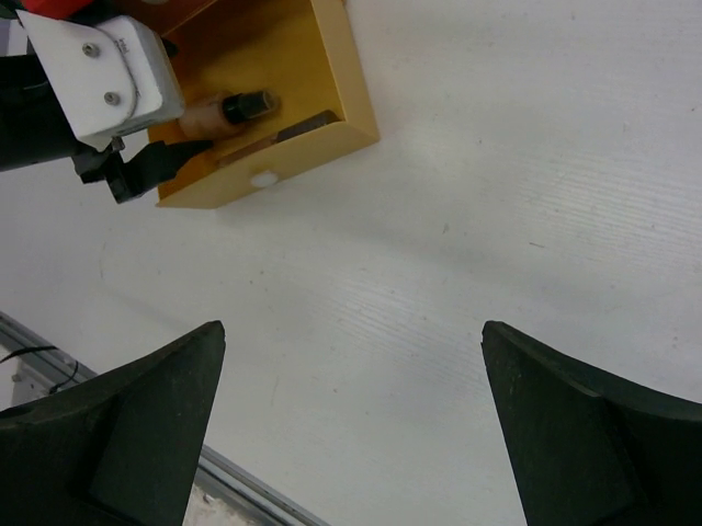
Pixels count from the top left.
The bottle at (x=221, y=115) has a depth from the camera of 36.1 cm.
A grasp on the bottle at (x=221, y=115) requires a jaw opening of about 3.6 cm.
